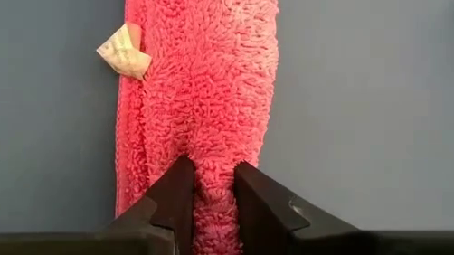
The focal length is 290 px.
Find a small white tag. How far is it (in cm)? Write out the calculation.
Position in the image: (125, 53)
Edge pixels: (113, 34), (146, 68)
Size in pixels = √((146 − 113)² + (68 − 34)²) = 47 px
Real size ≈ 1.8 cm
Distance = focal length × real size ÷ size in pixels = 290 × 1.8 ÷ 47 = 11.1 cm
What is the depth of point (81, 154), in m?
0.10
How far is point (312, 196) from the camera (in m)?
0.15
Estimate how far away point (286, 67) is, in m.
0.16
